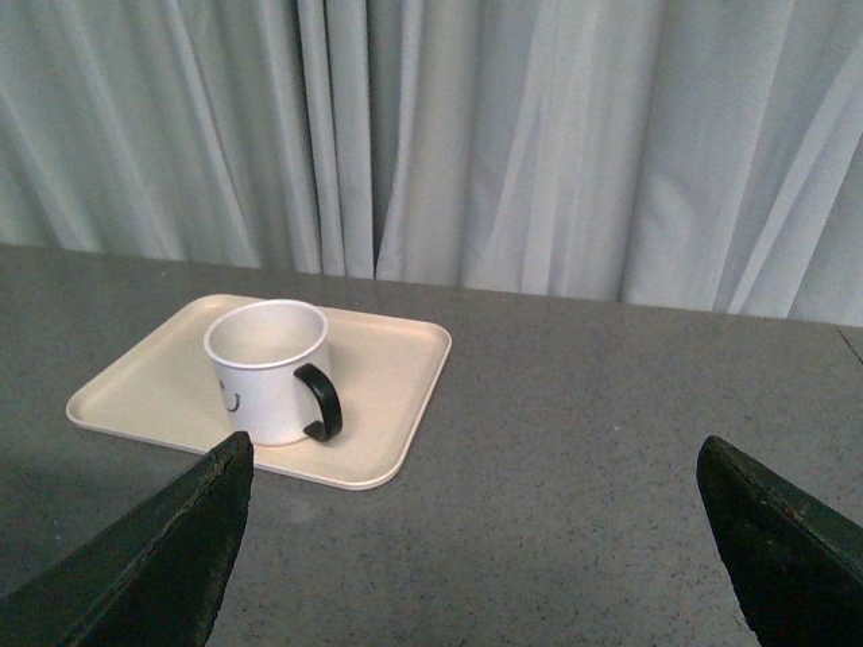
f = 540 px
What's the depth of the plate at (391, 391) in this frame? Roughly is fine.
50 cm
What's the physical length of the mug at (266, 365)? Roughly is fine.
12 cm
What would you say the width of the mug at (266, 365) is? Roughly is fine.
9 cm
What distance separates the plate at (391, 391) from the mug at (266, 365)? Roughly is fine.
14 cm
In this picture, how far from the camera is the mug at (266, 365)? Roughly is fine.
39 cm
